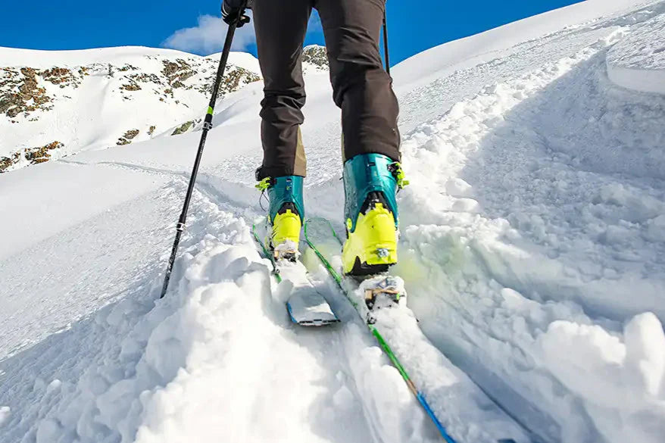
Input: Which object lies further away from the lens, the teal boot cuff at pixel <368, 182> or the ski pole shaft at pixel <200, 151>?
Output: ski pole shaft
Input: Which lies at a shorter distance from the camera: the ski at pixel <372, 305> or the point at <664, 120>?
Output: ski at pixel <372, 305>
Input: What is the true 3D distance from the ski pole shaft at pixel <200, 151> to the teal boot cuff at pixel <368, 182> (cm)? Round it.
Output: 77
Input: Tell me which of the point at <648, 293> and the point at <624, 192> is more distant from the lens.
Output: point at <624, 192>
